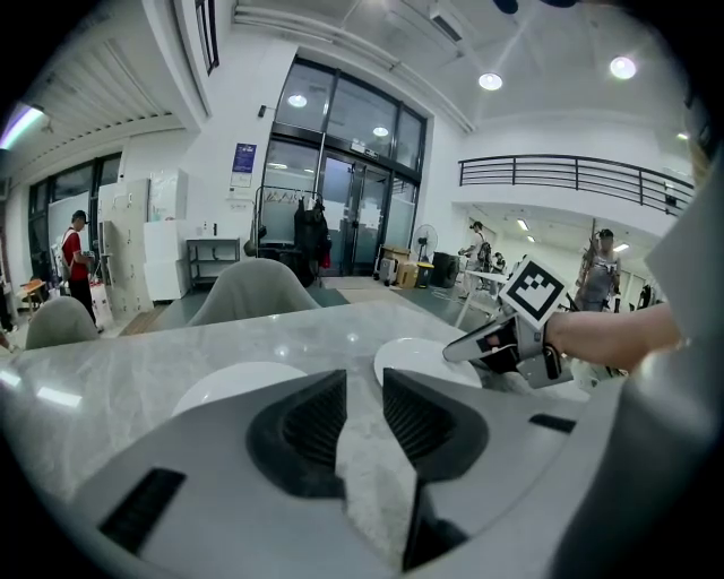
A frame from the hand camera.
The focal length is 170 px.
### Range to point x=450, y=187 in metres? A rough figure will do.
It's roughly 4.1 m from the lens.

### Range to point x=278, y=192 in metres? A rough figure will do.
It's roughly 2.3 m from the lens.

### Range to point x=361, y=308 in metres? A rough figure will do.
It's roughly 0.4 m from the lens.

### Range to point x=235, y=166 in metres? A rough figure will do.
It's roughly 1.8 m from the lens.

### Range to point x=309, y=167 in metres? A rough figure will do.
It's roughly 2.6 m from the lens.

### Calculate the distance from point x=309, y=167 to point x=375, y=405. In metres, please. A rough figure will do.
I get 3.5 m.

